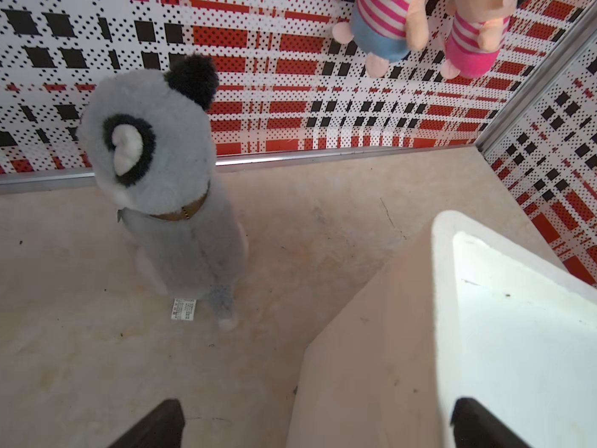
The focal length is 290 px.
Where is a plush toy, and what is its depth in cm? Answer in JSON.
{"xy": [144, 131], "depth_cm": 20.3}
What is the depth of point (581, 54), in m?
0.586
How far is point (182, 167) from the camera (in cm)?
24.5
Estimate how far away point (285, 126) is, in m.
0.545
